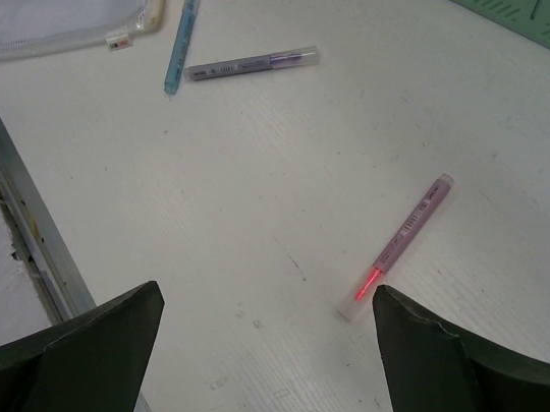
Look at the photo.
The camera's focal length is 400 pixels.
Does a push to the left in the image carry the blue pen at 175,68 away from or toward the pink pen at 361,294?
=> Away from.
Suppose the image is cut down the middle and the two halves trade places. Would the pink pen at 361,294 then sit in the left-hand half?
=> Yes.
